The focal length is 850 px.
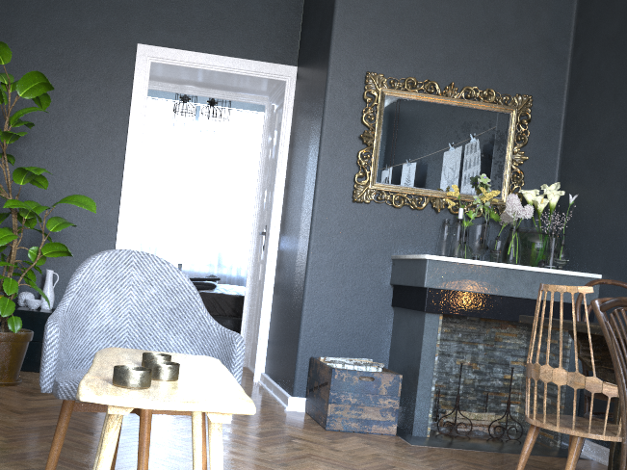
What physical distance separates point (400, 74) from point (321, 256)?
1183 mm

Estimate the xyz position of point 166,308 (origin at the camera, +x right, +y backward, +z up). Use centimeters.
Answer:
(-51, -290, -25)

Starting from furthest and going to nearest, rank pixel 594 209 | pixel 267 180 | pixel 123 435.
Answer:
pixel 267 180 > pixel 594 209 > pixel 123 435

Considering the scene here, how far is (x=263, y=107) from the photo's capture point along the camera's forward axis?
10994mm

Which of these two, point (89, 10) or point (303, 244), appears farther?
point (89, 10)

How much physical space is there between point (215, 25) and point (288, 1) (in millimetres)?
560

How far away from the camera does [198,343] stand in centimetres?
286

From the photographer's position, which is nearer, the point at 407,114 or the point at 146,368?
the point at 146,368

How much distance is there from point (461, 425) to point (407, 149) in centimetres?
163

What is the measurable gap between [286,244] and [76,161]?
1572 mm

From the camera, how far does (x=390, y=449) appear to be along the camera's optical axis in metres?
4.12

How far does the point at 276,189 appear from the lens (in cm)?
613

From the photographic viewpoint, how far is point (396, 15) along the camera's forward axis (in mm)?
5177

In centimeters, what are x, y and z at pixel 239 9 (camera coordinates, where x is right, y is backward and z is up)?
(-53, -614, 160)

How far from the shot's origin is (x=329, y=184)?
506 centimetres

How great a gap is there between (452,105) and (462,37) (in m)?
0.42

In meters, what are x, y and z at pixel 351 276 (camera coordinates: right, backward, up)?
(0.22, -5.08, -0.25)

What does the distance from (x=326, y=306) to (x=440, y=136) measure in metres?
1.23

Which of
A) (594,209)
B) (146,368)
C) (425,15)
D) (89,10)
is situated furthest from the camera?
(89,10)

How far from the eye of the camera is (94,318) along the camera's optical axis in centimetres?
279

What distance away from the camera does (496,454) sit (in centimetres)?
433

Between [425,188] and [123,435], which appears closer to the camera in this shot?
[123,435]

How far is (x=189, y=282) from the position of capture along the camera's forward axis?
2915 millimetres
